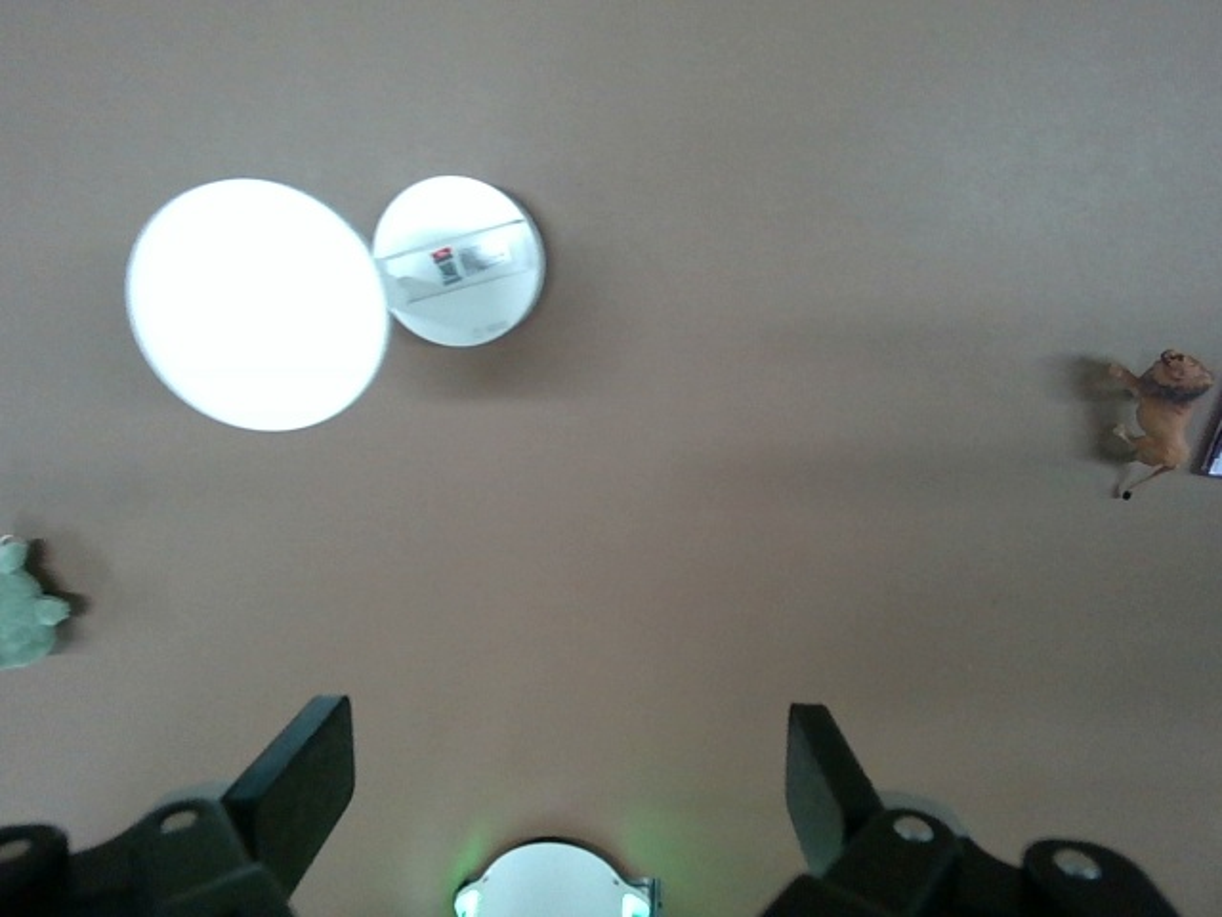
5.9 cm of clearance, enough for the white disc at (256, 295)? Answer yes or no. no
Identify the one closer to the camera: the white disc at (256, 295) or the green plush turtle. the white disc
Now find how far the lion at (1169, 390) is from the green plush turtle at (31, 612). 90.9 cm
